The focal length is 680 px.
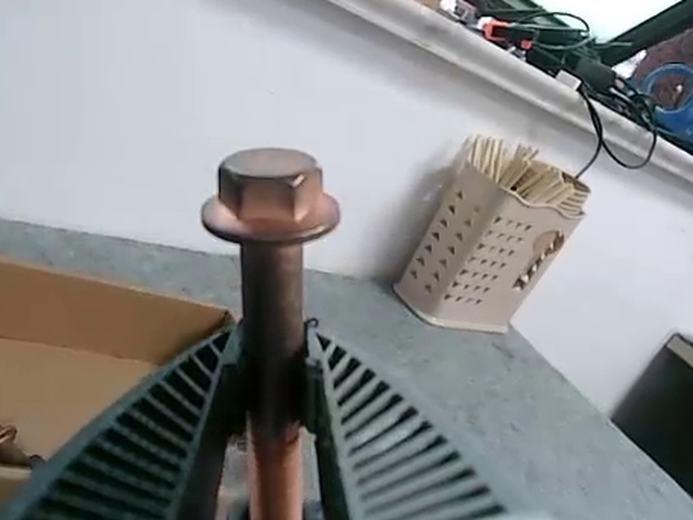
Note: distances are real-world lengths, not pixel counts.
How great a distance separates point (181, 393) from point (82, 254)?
0.417 metres

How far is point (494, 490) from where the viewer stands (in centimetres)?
8.9

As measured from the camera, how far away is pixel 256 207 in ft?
0.331

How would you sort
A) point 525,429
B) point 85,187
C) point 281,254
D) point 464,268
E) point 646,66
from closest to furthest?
point 281,254, point 85,187, point 525,429, point 464,268, point 646,66

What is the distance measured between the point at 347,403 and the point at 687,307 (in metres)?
1.084

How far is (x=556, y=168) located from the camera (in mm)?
700

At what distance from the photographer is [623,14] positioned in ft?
4.024

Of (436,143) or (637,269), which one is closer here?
(436,143)

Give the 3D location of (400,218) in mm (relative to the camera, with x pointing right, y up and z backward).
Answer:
(53, 41, -679)

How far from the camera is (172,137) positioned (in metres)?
0.508

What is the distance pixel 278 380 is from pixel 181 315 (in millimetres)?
315

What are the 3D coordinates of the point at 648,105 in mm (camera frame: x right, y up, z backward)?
(324, 167, -764)

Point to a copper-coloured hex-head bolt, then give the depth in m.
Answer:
(271, 199), 0.100 m

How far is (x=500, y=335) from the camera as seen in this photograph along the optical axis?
753 mm

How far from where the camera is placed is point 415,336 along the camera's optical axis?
2.110 feet

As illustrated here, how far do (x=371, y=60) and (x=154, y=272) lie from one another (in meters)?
0.244

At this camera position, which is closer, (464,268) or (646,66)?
(464,268)

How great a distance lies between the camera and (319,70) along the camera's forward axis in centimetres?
53.8
